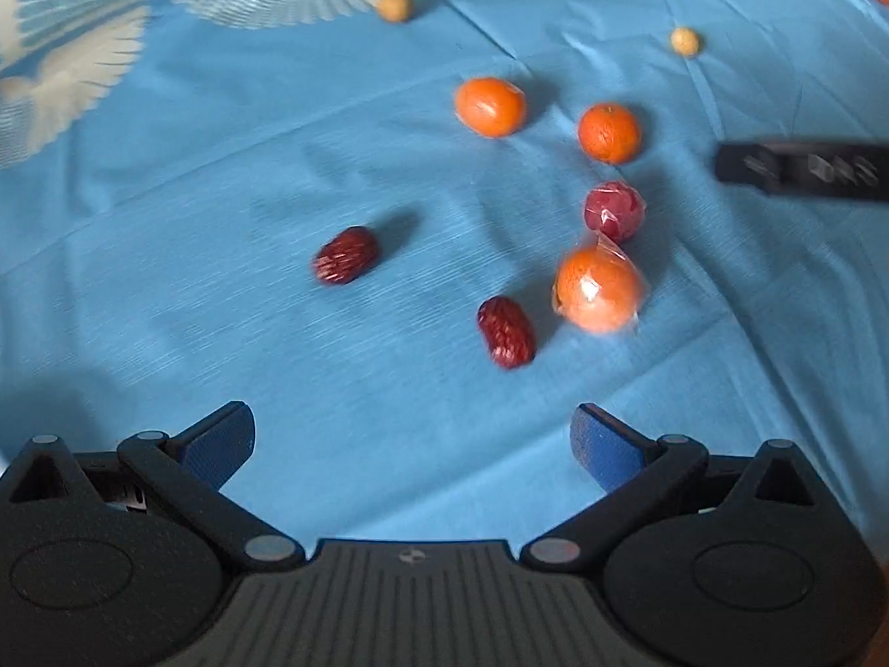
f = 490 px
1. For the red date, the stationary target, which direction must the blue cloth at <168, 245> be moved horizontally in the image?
Right.
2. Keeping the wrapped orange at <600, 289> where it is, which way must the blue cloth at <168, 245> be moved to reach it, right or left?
Right.
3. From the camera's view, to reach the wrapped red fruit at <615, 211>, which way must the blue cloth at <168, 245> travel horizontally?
Right.
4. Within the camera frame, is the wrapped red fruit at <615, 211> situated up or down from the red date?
Up.
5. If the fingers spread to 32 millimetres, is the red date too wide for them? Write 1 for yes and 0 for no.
0
